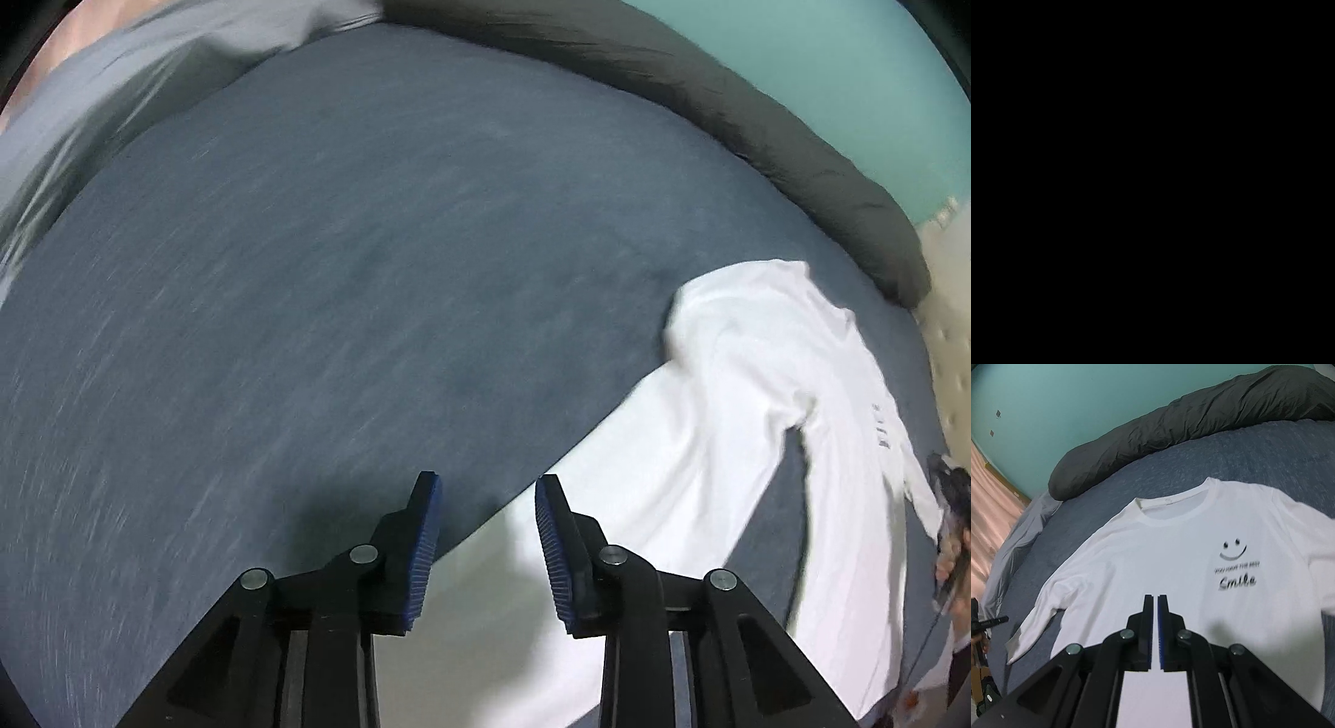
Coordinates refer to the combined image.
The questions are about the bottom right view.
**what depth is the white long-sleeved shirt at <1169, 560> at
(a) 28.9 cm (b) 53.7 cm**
(a)

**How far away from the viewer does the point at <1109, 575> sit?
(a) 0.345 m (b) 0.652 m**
(a)

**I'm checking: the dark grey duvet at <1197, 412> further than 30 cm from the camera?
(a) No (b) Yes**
(b)

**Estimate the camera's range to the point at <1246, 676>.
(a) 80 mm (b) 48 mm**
(b)

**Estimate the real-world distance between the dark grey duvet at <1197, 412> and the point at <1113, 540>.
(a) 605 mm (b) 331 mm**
(a)

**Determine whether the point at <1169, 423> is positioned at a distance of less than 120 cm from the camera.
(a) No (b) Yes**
(b)

